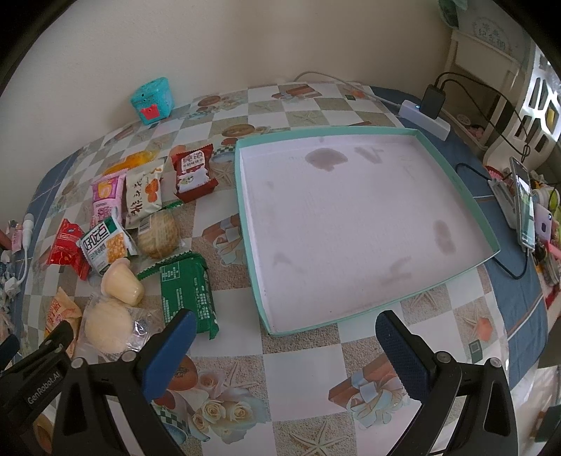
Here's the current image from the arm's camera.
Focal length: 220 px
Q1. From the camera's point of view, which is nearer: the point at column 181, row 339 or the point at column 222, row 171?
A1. the point at column 181, row 339

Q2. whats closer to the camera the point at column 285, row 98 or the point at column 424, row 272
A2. the point at column 424, row 272

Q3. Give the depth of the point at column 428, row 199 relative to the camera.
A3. approx. 23.3 centimeters

